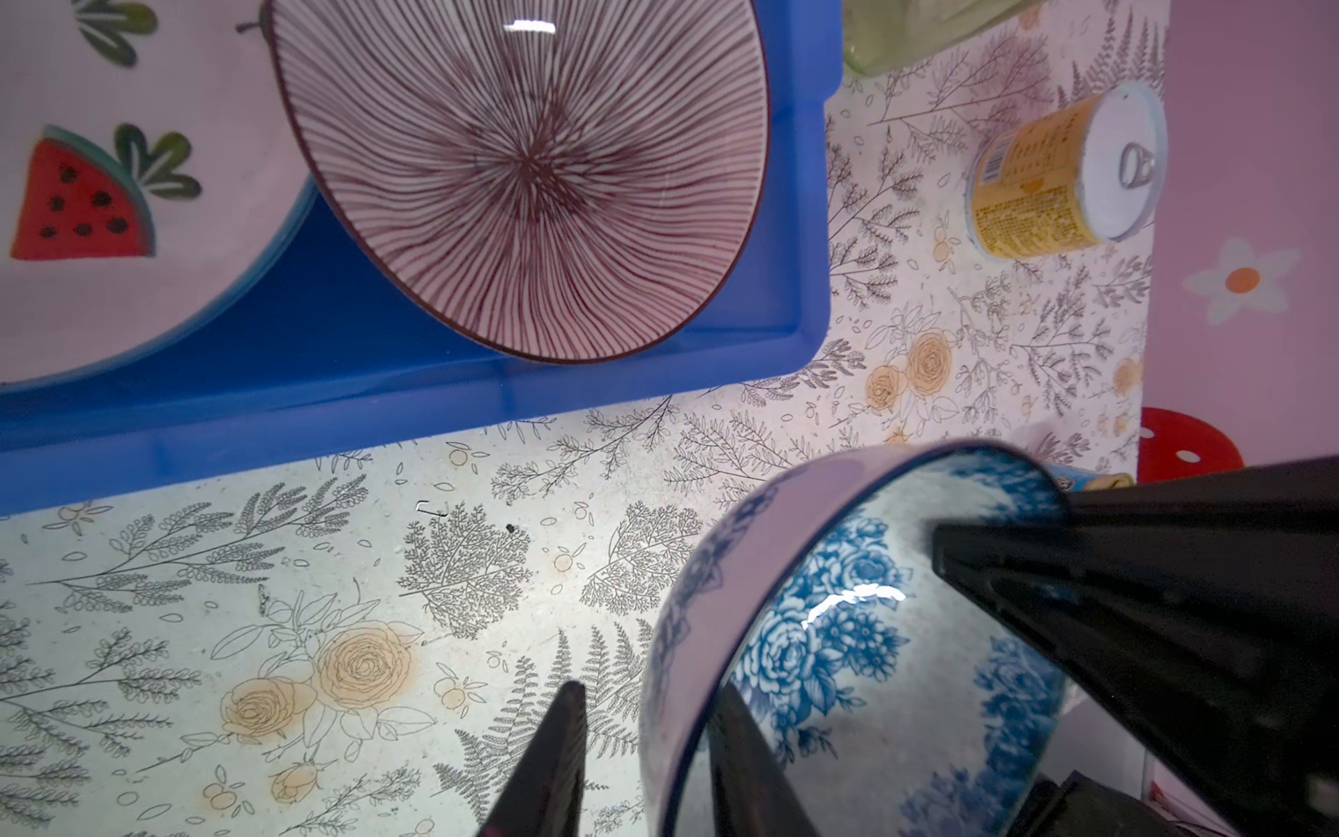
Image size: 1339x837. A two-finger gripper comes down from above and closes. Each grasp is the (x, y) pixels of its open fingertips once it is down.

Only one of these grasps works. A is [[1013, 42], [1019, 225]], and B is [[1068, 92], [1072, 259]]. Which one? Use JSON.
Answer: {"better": "B", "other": "finger_hits_object"}

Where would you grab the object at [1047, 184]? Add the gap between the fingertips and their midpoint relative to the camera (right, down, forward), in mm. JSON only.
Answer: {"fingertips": [[1060, 93], [1061, 264]], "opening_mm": 90, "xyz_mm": [248, -145, 283]}

